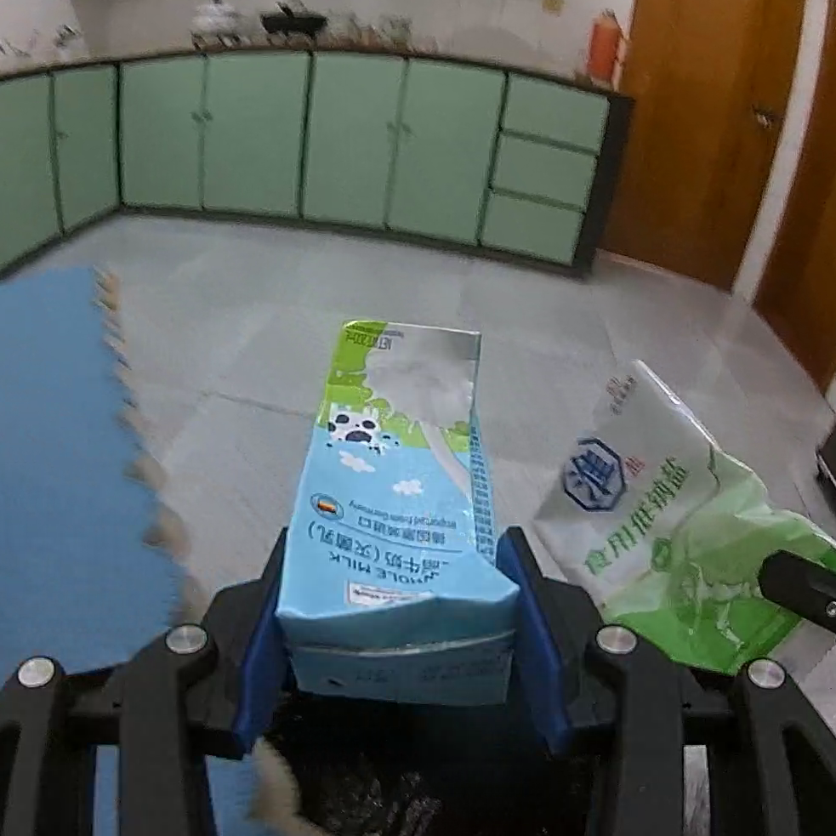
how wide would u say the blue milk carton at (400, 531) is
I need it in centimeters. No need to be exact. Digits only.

5

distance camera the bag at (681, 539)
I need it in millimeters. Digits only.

184

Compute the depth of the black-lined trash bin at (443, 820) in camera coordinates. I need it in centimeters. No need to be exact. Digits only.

43

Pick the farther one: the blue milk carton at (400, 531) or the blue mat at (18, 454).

blue mat

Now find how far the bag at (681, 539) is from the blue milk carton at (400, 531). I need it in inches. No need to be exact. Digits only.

5

